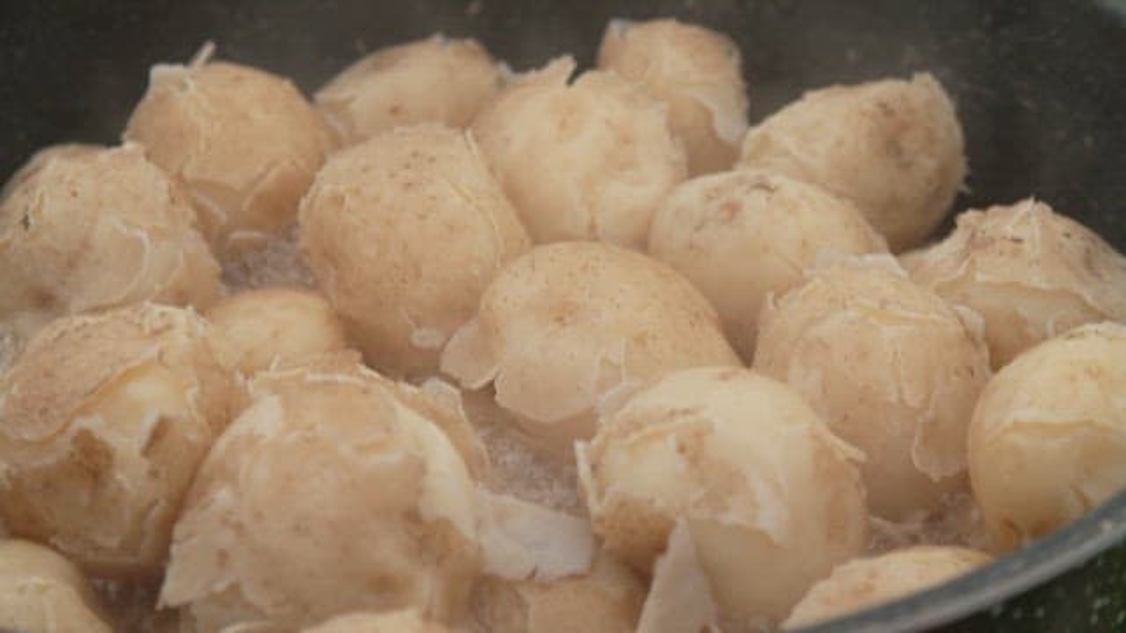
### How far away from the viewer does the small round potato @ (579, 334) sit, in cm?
46.3 centimeters

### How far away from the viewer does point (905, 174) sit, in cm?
52.7 centimeters

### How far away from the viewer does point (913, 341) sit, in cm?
45.3 centimeters

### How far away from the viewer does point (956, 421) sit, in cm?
45.3 centimeters

